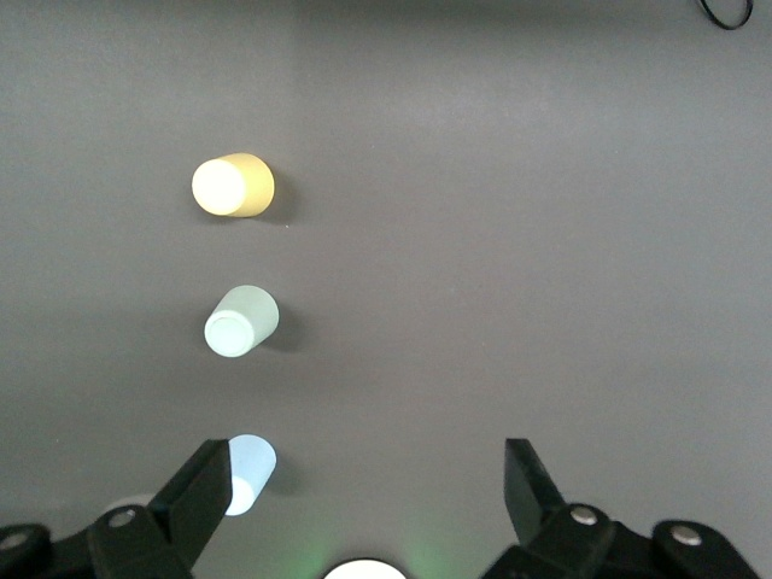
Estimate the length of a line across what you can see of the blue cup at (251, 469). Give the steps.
Real size ≈ 9.8 cm
Edge pixels: (250, 508), (253, 435)
Apparent size = √((253 - 250)² + (508 - 435)²) = 73 px
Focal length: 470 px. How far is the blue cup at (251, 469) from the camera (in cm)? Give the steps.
Distance from the camera = focal length × real size / apparent size = 470 × 9.8 / 73 = 63.1 cm
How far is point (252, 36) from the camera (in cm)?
52.3
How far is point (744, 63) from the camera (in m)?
0.54
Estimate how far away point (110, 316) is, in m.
0.60
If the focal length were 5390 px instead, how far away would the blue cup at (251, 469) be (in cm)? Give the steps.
Distance from the camera = focal length × real size / apparent size = 5390 × 9.8 / 73 = 723.6 cm
